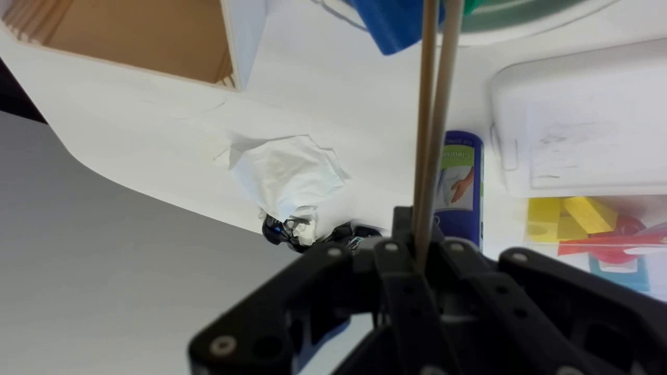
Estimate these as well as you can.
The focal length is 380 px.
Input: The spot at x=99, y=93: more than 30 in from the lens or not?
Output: nope
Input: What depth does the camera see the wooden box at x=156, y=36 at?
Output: 9.2 in
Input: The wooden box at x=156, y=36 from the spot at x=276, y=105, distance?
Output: 5.2 in
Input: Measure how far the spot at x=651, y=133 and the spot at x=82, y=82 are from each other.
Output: 19.6 in
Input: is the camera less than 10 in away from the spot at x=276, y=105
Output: nope
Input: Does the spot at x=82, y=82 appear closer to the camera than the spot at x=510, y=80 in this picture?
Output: nope
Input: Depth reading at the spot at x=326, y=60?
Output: 11.2 in
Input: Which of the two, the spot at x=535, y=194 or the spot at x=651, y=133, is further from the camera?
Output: the spot at x=535, y=194
